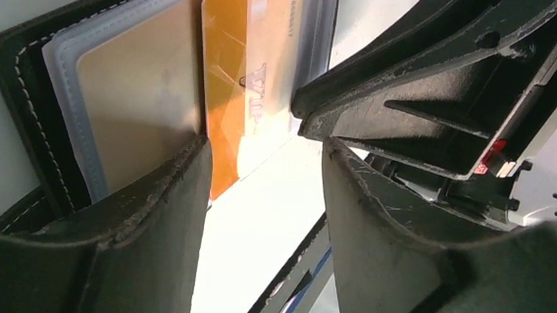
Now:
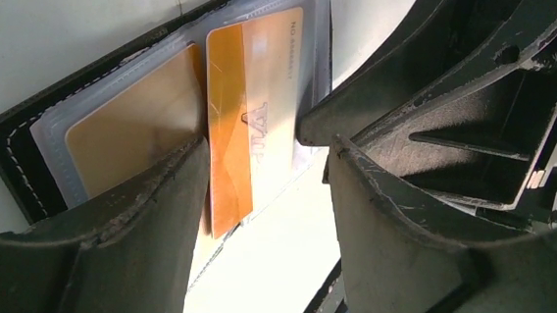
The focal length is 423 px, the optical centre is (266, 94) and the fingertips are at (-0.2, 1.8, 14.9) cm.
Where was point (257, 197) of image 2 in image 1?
[249, 159]
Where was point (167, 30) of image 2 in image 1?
out of view
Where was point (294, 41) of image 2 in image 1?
out of view
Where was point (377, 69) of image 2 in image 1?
[384, 50]
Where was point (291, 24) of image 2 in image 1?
out of view
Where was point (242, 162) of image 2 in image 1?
[240, 124]
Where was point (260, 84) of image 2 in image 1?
[260, 43]
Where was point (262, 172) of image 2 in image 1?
[259, 132]
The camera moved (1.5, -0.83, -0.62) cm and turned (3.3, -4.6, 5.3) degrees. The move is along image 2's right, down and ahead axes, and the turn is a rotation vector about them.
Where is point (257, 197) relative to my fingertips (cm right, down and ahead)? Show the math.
Match in image 1: (249, 159)
Lens distortion: small
Without the rotation = (249, 159) rotated by (-3.3, 4.6, -5.3) degrees = (290, 184)
Disparity in x = 290 - 257 = 33 px
Pixels from centre = 290 - 266 = 24 px
Depth = (focal length * move right - pixels from centre * move ahead) / disparity = (423 * 1.5 - 24 * (-0.62)) / 33 = (634.5 - (-14.88)) / 33 = 649.38 / 33 = 19.7 cm
Right of the camera = (x - centre x) * depth / focal length = (257 - 266) * 19.7 / 423 = -0.4 cm
Down from the camera = (y - centre y) * depth / focal length = (197 - 94) * 19.7 / 423 = 4.8 cm
Offset = (right, down, depth) - fingertips = (-0.4, 4.8, 19.7) - (-0.2, 1.8, 14.9) = (-0.2, 3.0, 4.8) cm
Between the fingers? no
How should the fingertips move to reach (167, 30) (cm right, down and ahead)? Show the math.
Match in image 1: out of view, so can't triangulate
Depth ≈ 12.9 cm
Right of the camera = (x - centre x) * depth / focal length = (167 - 266) * 12.9 / 423 = -3.0 cm
Down from the camera = (y - centre y) * depth / focal length = (30 - 94) * 12.9 / 423 = -2.0 cm
Offset = (right, down, depth) - fingertips = (-3.0, -2.0, 12.9) - (-0.2, 1.8, 14.9) = (-2.8, -3.8, -2.0) cm
Between the fingers? no
